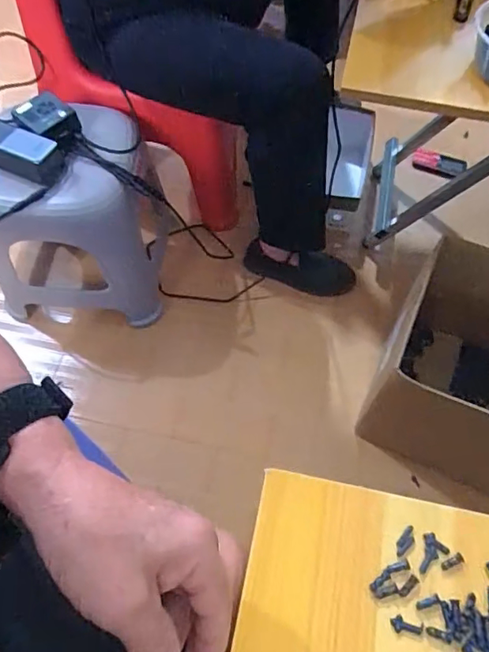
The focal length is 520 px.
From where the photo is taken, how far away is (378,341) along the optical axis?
993 mm

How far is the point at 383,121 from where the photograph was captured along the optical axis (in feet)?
3.93

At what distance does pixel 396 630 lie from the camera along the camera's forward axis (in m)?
0.34

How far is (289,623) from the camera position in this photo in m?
0.35

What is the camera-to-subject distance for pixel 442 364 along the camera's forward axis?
1.00m

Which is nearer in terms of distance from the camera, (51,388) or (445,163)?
(51,388)

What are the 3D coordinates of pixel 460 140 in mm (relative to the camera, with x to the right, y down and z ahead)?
(597, -510, 1413)

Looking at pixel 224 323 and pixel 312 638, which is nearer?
pixel 312 638

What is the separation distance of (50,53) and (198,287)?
0.53 metres

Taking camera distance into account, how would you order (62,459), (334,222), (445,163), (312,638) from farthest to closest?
(445,163), (334,222), (312,638), (62,459)

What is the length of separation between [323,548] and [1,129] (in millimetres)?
840

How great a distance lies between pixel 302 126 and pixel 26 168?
0.51m

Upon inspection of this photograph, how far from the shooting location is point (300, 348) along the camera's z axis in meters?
1.02

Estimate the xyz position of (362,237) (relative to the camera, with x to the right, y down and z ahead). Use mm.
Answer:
(270, -200, 1169)

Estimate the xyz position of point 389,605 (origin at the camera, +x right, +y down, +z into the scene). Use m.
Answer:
(0.100, 0.192, 0.351)

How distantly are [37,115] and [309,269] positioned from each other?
565mm

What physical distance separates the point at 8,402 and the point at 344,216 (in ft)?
3.42

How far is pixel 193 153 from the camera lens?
3.417ft

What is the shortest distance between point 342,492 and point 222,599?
0.473ft

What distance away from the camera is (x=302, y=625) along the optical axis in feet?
1.14

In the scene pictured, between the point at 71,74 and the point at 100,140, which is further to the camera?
the point at 71,74

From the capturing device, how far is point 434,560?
36.6 centimetres

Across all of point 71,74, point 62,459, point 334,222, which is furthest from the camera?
point 334,222
